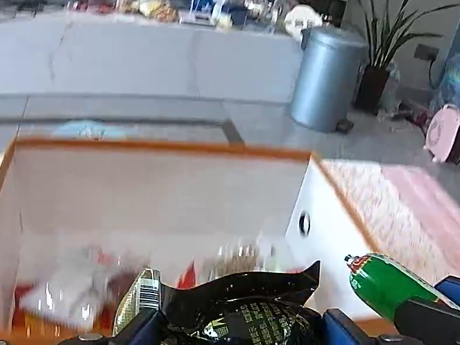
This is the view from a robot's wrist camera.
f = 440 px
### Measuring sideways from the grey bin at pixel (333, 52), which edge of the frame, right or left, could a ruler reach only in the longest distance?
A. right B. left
B.

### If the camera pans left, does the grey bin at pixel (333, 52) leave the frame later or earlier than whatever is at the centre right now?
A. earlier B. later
A.

